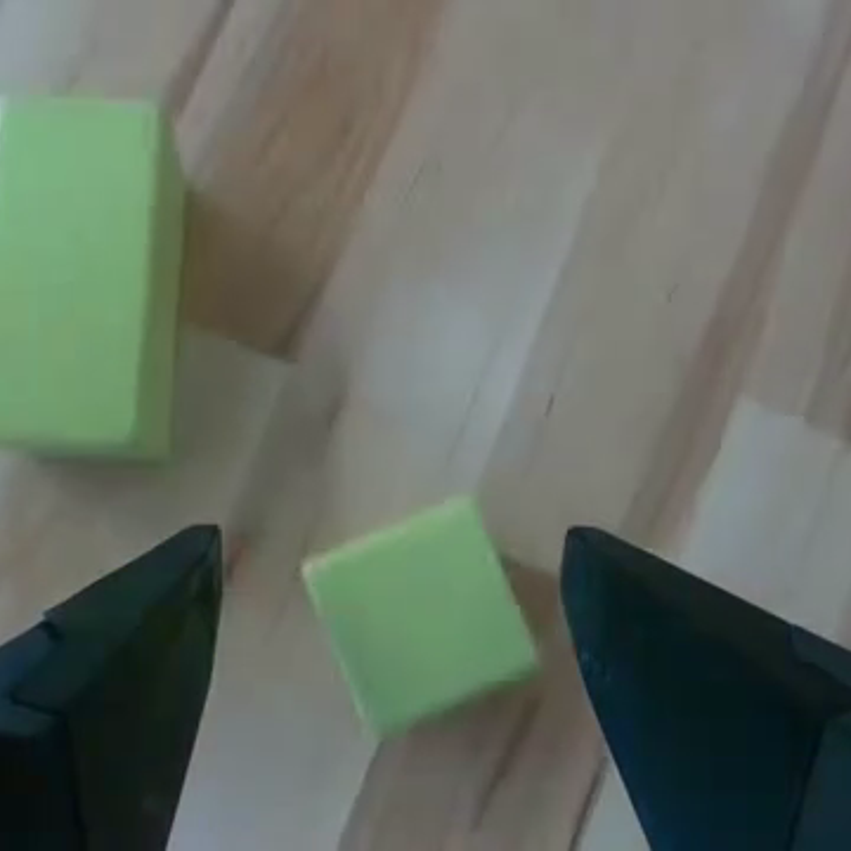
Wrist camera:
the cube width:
2.9 cm.
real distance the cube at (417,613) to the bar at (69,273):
7.8 cm.
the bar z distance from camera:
12.5 cm.
